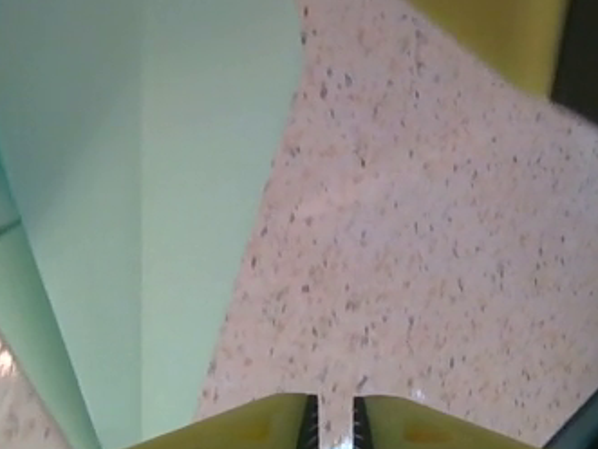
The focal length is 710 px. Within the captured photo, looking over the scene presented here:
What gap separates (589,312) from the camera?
0.336m

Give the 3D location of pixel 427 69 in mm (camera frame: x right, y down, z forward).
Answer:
(41, -50, 221)

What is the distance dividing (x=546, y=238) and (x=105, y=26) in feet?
0.693

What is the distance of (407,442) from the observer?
75mm

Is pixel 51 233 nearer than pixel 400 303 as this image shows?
Yes

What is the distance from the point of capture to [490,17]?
3.31 inches

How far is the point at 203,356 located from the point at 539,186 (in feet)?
0.533

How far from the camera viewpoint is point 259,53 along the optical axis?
17.7cm

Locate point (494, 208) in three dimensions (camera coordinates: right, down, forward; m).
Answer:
(0.074, -0.006, 0.263)

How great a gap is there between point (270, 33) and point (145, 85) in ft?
0.124

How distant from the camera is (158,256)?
171 mm

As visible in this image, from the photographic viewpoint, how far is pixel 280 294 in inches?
7.85

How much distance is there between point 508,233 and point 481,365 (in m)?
0.053

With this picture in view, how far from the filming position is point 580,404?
35.0 centimetres

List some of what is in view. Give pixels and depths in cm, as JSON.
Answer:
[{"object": "plane", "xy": [138, 152], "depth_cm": 16.1}]

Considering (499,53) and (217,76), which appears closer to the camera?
(499,53)

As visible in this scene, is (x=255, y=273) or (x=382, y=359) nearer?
(x=255, y=273)

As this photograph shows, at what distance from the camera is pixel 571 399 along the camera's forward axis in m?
0.340
